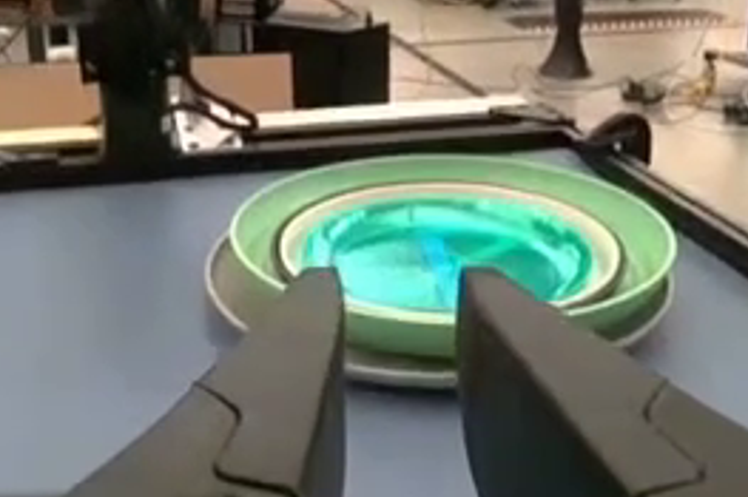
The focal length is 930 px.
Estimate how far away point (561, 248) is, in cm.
52.0
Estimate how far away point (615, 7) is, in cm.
556.4
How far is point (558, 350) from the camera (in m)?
0.08
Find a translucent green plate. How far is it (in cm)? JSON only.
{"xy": [416, 217], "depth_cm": 57.3}
